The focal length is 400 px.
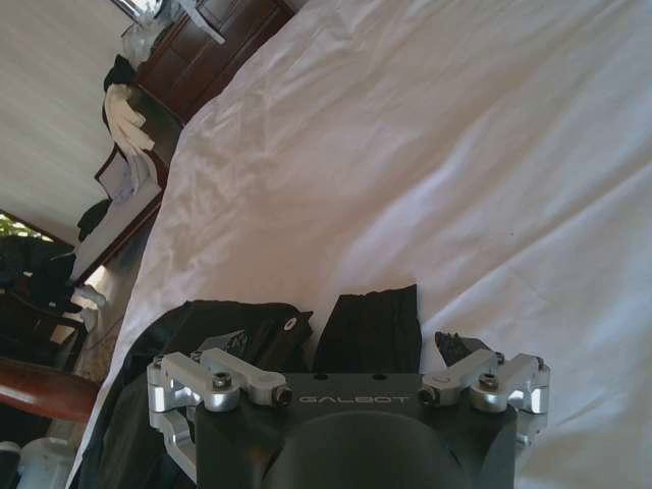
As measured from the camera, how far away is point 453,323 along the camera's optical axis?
0.335 metres

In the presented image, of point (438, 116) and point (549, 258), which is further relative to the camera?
point (438, 116)

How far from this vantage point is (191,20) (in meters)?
2.663

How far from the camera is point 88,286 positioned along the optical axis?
11.913 feet

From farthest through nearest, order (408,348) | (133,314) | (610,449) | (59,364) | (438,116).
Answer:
(59,364), (133,314), (438,116), (408,348), (610,449)

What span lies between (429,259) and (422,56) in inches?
14.27

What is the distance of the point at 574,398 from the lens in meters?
0.249

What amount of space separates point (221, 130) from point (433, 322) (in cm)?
108.2

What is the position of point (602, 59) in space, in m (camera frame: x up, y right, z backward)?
(0.168, 0.253, -0.354)

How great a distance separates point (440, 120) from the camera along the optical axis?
487 mm

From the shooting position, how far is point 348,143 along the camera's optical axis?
24.48 inches

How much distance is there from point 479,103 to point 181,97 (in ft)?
9.762

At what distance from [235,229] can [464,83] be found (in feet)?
1.482

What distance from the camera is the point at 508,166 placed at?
0.371 m

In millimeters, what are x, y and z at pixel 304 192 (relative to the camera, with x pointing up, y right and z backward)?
(90, -28, -651)

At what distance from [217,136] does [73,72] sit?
9.228ft

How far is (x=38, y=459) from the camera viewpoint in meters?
2.059

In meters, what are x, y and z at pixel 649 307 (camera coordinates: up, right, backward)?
(-0.038, 0.204, -0.245)

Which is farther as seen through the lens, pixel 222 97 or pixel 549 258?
pixel 222 97

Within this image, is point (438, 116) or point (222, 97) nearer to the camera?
point (438, 116)

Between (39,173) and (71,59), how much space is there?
1.200 meters

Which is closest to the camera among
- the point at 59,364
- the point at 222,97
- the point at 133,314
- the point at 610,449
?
the point at 610,449

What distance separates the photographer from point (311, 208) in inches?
24.10
